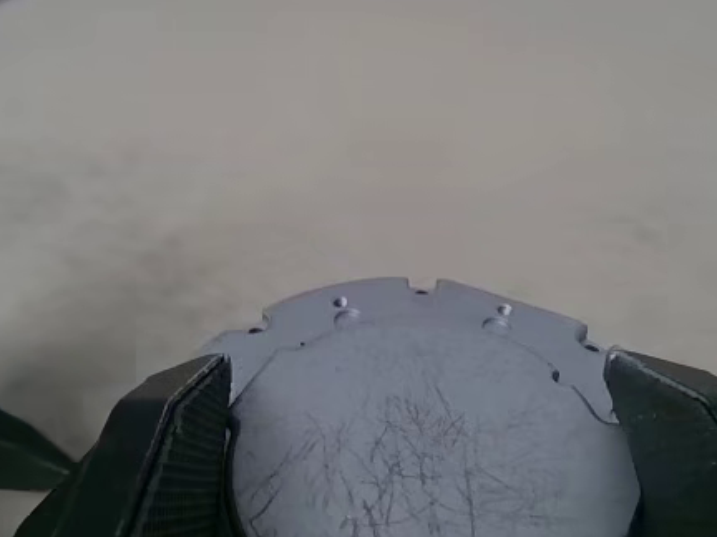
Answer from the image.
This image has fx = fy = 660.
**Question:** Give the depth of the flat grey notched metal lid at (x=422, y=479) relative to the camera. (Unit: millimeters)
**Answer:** 87 mm

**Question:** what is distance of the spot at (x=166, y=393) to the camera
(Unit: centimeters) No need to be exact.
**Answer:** 8 cm

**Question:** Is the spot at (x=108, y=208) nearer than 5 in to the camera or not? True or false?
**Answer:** False

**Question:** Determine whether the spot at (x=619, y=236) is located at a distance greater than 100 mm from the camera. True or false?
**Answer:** True

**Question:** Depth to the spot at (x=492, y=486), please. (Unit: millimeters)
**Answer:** 85 mm

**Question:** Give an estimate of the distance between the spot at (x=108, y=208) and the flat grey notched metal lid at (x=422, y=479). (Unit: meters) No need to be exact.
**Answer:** 0.21 m

